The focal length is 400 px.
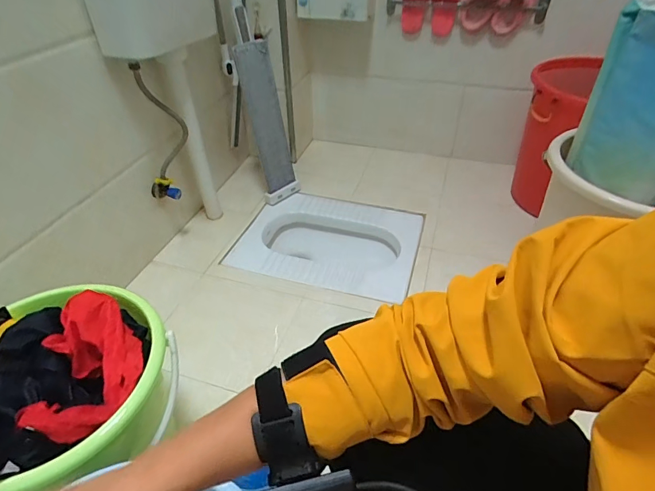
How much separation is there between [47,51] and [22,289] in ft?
1.557

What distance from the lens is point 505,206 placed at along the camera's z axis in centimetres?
134.6

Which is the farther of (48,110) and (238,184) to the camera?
(238,184)

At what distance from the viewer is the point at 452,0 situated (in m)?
1.110

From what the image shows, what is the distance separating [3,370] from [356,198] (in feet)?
3.275

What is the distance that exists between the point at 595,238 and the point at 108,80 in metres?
0.957

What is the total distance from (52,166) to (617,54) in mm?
1156

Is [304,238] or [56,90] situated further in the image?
[304,238]

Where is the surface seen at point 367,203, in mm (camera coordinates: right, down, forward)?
(135, -139, 1341)

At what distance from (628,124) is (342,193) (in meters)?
0.800

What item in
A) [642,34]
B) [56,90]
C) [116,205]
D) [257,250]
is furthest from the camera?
[257,250]

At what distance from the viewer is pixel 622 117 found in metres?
0.735

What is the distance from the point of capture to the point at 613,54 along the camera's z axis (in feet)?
2.500

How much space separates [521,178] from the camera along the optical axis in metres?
1.174

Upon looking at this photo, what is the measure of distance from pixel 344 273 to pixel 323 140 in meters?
0.670

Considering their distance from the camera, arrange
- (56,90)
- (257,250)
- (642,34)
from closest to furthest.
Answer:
(642,34) → (56,90) → (257,250)

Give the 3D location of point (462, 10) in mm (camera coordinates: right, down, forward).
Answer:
(379, -661, 1128)

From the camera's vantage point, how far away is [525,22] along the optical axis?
3.708ft

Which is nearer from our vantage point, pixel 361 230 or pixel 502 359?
pixel 502 359

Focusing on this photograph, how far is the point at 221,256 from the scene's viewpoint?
45.78 inches

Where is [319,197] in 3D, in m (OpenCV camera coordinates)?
(-0.028, -0.164, 1.361)

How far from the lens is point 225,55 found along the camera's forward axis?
118.2cm

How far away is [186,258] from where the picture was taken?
114.6 centimetres
